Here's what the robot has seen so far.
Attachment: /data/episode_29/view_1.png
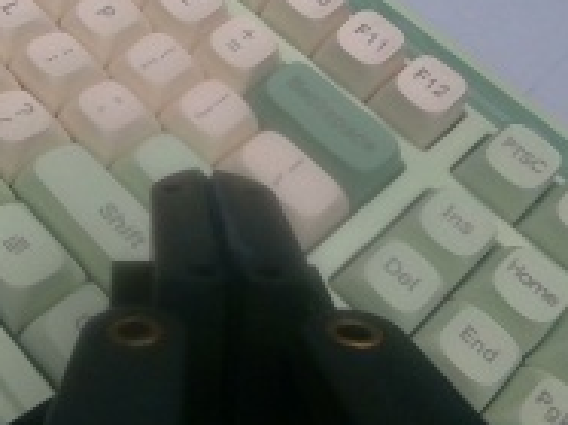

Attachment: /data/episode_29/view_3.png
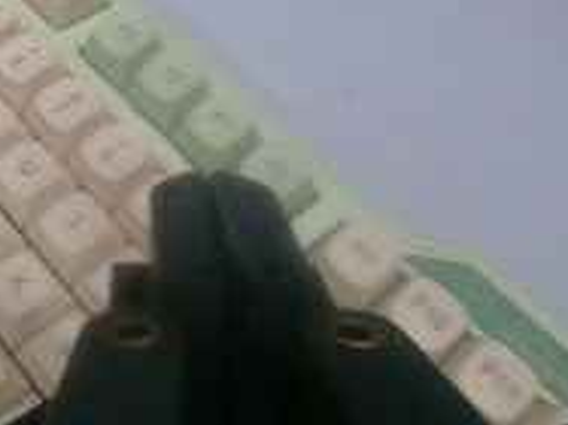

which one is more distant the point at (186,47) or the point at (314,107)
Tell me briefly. The more distant is the point at (314,107).
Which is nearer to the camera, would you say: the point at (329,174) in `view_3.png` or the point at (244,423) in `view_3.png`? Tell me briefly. The point at (244,423) in `view_3.png` sits closer.
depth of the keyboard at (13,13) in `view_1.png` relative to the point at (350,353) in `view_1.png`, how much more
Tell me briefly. The keyboard at (13,13) in `view_1.png` sits 7.7 centimetres further back.
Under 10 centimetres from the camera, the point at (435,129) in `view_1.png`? no
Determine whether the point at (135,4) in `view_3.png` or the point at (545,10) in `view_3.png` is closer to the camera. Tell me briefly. The nearer one is the point at (135,4) in `view_3.png`.
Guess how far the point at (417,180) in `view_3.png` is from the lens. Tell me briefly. 22.9 centimetres or so.
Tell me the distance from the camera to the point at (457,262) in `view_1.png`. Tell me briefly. Estimated at 14.6 centimetres.
